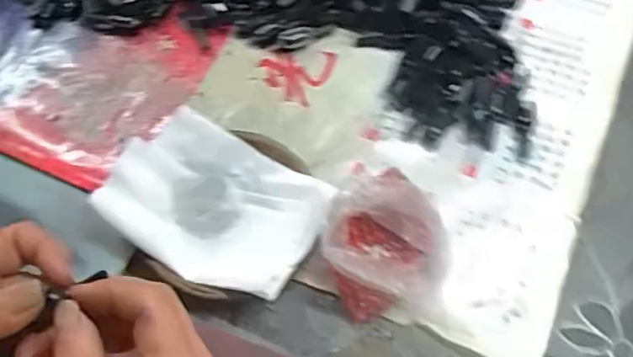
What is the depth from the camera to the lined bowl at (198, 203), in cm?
41.4
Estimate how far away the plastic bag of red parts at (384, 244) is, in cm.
39.9
